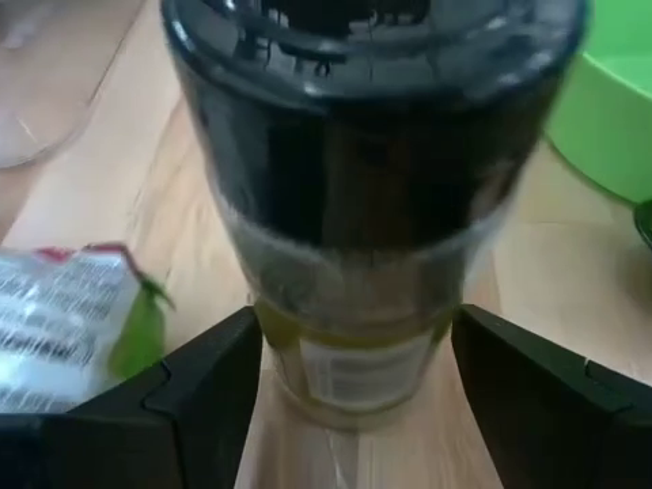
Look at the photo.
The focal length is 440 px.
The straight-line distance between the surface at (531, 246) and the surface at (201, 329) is 12 centimetres.
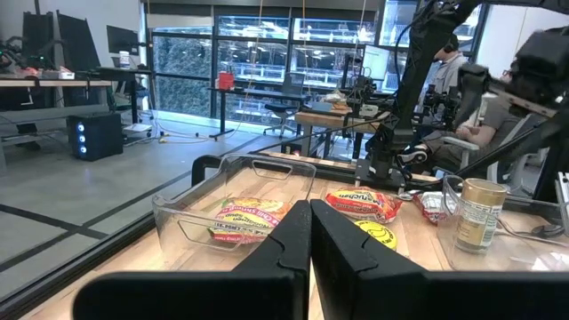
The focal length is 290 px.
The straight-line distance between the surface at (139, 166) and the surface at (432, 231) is 334 centimetres.
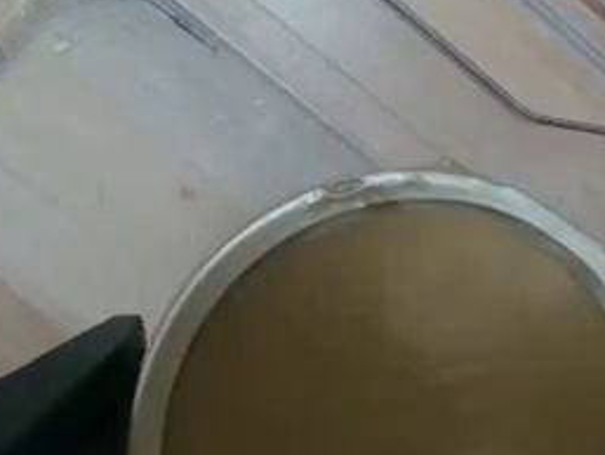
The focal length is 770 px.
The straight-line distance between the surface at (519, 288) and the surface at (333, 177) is 12 centimetres.
